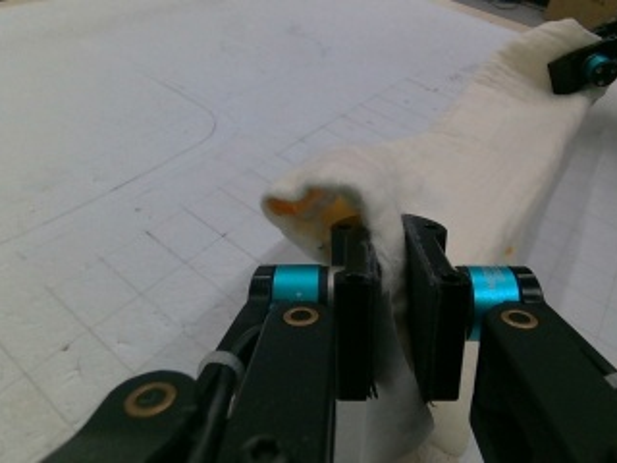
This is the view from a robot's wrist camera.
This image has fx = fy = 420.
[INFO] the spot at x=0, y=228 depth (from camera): 17.7 cm
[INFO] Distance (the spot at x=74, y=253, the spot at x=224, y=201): 6.3 cm
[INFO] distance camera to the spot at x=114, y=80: 26.8 cm
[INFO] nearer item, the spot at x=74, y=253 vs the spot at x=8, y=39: The spot at x=74, y=253
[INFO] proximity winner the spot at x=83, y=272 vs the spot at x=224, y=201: The spot at x=83, y=272
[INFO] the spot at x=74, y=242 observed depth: 17.4 cm
